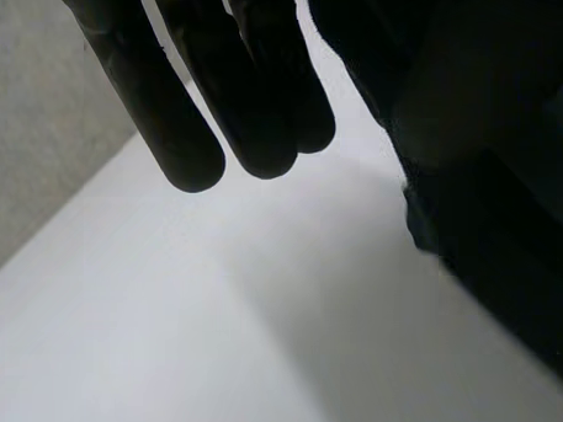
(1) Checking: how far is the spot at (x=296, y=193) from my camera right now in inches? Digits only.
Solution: 11.4
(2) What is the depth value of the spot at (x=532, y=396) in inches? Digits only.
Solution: 5.6
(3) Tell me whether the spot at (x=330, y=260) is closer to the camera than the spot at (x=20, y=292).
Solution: yep
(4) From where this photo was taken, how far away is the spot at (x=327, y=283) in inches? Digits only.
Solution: 8.8
